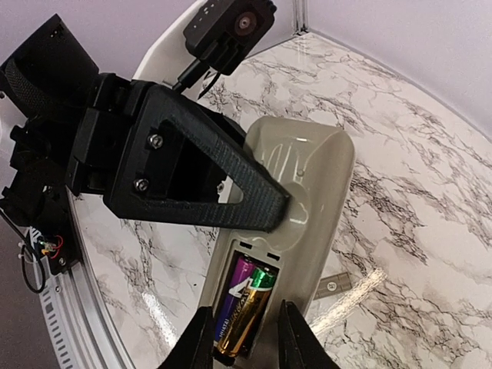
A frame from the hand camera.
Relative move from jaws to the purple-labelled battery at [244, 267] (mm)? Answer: left: 0; up: 10; forward: 18
